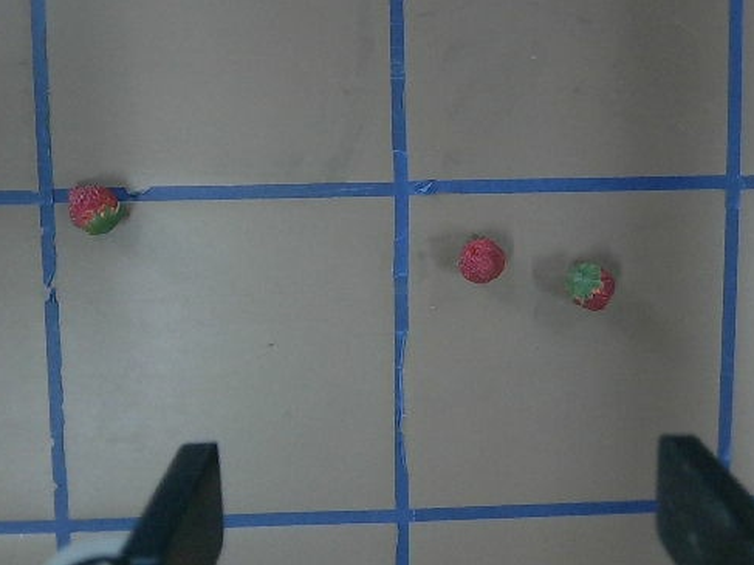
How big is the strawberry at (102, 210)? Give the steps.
Actual span ≈ 3.4 cm
Opposite edges: (70, 210), (124, 210)
Span in the image = 124 - 70 = 54 px
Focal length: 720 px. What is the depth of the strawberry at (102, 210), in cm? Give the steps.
Depth = focal length × actual span / span in the image = 720 × 3.4 / 54 = 45.3 cm
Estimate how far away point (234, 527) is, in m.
0.516
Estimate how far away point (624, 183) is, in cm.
50.7
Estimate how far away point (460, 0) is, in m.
0.492
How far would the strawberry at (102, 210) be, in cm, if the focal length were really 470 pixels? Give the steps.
Depth = focal length × actual span / span in the image = 470 × 3.4 / 54 = 29.6 cm
